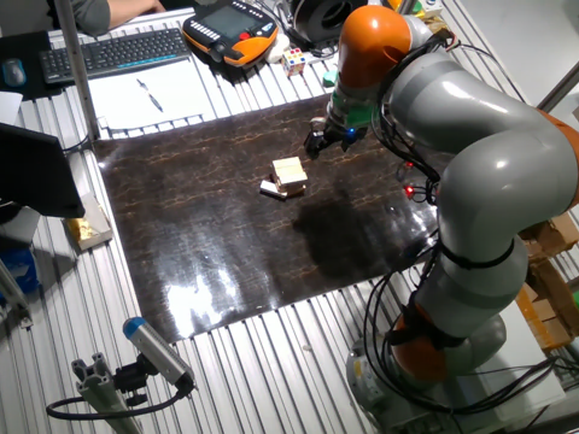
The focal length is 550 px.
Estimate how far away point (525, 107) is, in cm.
78.8
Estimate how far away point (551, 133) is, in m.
0.727
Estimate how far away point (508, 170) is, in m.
0.695
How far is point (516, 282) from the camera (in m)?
0.824
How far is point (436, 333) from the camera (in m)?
0.913
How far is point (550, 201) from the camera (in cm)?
70.4
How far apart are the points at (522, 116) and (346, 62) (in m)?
0.346
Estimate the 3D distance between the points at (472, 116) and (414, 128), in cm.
8.7
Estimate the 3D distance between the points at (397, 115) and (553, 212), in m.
0.282
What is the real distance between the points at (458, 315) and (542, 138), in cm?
31.2
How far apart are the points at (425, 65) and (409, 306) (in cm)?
40.9
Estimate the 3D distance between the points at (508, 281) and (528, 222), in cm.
13.0
